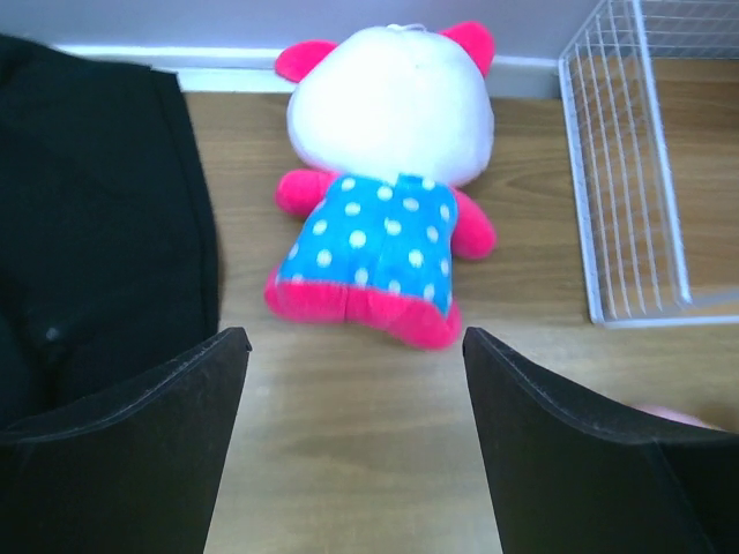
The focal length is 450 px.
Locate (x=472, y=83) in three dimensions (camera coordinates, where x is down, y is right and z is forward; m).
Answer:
(-0.110, 0.055, 0.249)

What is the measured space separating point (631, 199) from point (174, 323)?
306mm

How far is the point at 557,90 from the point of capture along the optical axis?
0.328m

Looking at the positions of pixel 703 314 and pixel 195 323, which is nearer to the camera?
pixel 195 323

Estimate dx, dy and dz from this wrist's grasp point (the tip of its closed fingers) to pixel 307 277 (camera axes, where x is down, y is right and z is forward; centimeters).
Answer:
(-2.1, -2.6, 7.4)

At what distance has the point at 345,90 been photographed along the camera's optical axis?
234 mm

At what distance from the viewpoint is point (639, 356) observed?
29.7 centimetres

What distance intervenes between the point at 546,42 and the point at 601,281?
170 millimetres

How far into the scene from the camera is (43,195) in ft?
0.891

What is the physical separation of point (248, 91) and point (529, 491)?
301 millimetres

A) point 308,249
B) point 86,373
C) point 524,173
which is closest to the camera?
point 308,249

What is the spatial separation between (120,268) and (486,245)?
0.218 meters

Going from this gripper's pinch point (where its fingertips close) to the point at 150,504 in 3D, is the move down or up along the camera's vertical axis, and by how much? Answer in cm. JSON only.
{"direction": "down", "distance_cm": 2.5}

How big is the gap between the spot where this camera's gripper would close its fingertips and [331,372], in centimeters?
13.6

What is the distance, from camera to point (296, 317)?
246mm

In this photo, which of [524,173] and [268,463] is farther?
[524,173]

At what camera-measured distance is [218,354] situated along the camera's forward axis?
126 mm

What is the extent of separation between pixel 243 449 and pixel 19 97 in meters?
0.261

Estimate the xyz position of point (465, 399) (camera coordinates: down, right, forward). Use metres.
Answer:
(0.073, 0.058, 0.282)

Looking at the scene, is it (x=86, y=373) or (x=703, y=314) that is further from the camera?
(x=703, y=314)

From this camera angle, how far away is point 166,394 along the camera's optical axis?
0.311 ft

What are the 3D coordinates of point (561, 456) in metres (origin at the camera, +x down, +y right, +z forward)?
(0.029, 0.032, 0.075)

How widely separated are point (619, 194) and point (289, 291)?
0.232m

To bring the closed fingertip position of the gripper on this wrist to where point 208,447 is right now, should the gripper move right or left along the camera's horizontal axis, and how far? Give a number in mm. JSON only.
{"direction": "left", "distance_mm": 37}

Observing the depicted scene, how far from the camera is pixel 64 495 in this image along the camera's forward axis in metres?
0.064

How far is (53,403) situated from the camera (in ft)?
0.828

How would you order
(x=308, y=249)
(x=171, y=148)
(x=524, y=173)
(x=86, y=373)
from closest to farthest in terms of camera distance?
(x=308, y=249) < (x=86, y=373) < (x=171, y=148) < (x=524, y=173)
